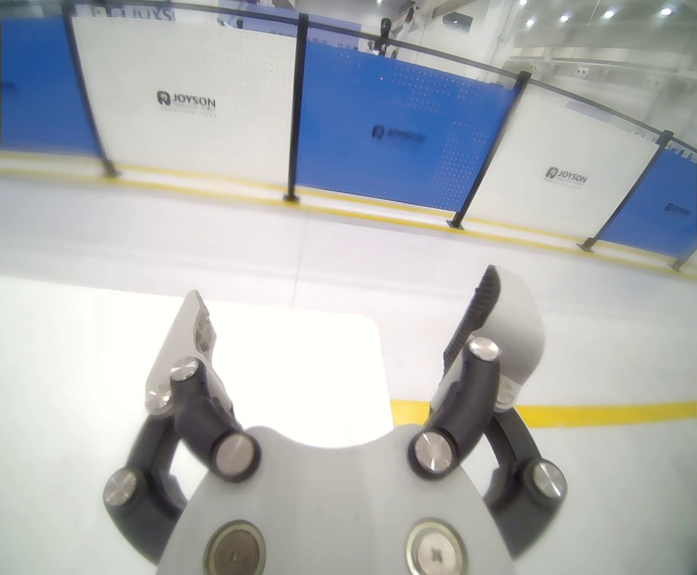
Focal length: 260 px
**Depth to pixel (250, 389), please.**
36.2 centimetres

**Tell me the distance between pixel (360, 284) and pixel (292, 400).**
117.0 centimetres

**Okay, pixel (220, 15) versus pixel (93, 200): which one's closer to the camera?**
pixel (220, 15)

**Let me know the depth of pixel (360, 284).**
151.0 centimetres

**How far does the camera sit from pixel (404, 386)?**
109.6 centimetres

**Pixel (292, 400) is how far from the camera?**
35.9 centimetres

